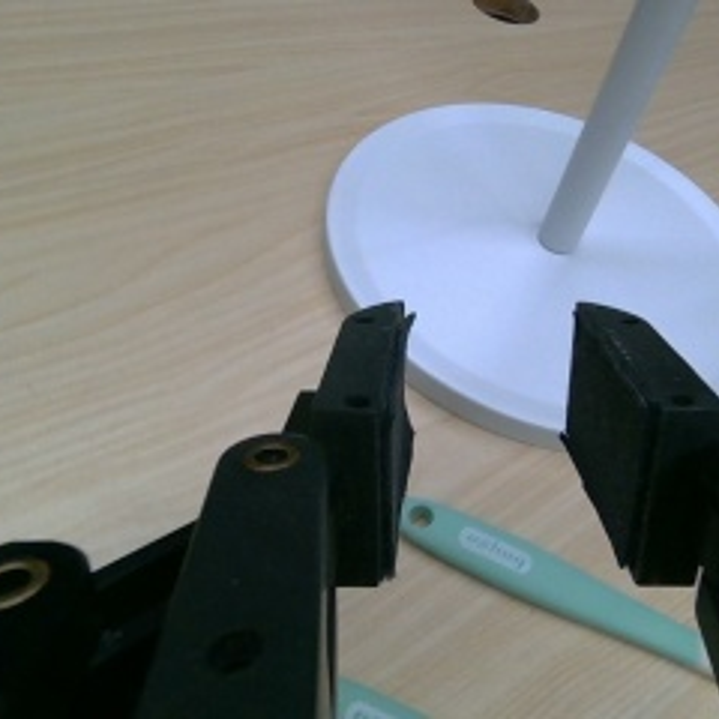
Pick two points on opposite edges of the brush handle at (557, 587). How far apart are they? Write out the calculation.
Real size ~ 1.6 cm
Edge pixels: (547, 611), (569, 564)
Size in pixels = sqrt((569 - 547)**2 + (611 - 564)**2) = 52 px
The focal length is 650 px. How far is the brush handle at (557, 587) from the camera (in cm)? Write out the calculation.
Distance = focal length * real size / size in pixels = 650 * 1.6 / 52 = 20.0 cm
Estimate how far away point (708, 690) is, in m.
0.202
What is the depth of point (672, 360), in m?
0.093
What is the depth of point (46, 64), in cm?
31.6
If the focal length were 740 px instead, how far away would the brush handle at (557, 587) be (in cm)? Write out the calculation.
Distance = focal length * real size / size in pixels = 740 * 1.6 / 52 = 22.8 cm
